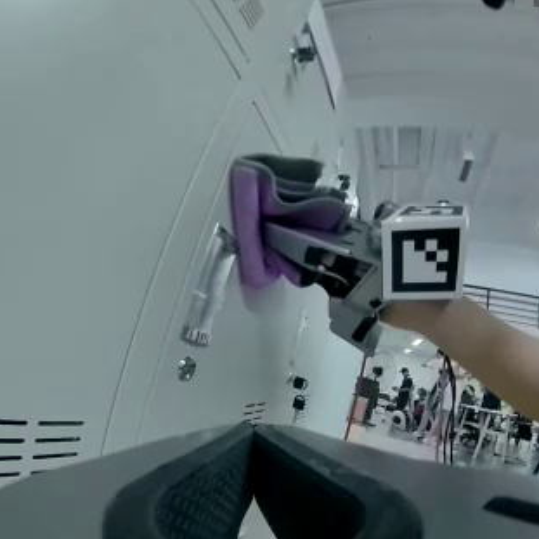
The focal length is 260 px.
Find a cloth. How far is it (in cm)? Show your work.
Position in the image: (269, 188)
Edge pixels: (234, 223), (348, 214)
Span in the image = sqrt((348 - 234)^2 + (223 - 214)^2) = 114 px
Real span: about 10.8 cm
Depth = focal length * real span / span in the image = 260 * 10.8 / 114 = 24.6 cm
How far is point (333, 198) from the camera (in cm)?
22.2
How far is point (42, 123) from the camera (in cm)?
9.4
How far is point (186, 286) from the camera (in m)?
0.21
